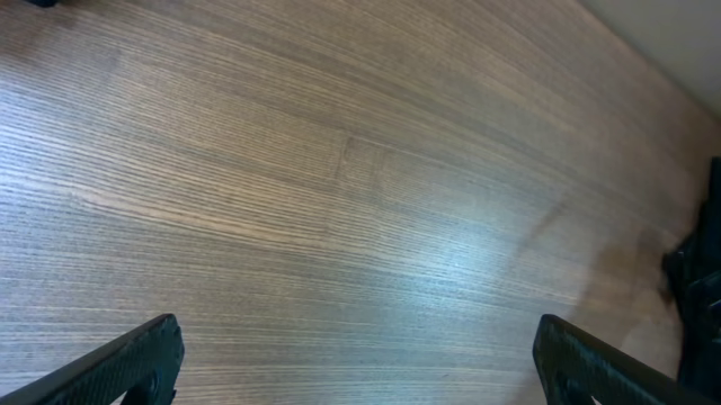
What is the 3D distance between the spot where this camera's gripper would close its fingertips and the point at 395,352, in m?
0.24

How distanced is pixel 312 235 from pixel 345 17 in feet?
0.60

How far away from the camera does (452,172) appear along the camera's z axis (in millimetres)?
354

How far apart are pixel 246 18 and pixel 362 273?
21.4 centimetres

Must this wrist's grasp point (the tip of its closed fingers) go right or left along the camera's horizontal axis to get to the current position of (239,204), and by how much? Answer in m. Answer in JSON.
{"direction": "left", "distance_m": 0.085}

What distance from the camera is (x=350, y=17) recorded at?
0.31m

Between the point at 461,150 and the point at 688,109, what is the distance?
538 mm

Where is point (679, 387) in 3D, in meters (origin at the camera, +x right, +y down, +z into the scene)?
(0.053, 0.031, 0.060)

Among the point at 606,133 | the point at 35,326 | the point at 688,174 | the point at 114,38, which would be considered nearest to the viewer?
the point at 35,326

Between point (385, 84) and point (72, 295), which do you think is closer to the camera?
point (72, 295)

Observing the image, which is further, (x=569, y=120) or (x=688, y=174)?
(x=688, y=174)

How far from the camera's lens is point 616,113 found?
1.655ft

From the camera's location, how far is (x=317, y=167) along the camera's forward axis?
287 mm

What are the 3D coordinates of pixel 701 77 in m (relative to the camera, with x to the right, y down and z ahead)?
(0.541, -0.202, 0.577)

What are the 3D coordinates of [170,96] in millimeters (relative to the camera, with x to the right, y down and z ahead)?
(-125, -71, 239)

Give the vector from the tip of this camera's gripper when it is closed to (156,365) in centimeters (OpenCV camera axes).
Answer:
(-4.6, 0.4, -1.2)

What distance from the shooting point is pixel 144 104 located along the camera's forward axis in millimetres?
231

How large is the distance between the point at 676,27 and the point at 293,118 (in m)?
0.55

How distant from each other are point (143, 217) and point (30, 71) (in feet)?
0.33

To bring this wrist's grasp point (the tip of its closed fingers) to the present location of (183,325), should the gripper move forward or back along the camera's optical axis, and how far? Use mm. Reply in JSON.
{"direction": "forward", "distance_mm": 142}

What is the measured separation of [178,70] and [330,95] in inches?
4.35

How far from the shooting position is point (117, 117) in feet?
0.73

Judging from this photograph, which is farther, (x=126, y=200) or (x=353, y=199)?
(x=353, y=199)

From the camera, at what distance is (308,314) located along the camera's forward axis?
0.28 metres

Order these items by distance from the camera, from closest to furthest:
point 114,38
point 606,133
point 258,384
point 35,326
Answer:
point 35,326, point 114,38, point 258,384, point 606,133

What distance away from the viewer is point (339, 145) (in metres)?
0.30

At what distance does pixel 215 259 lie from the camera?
0.25m
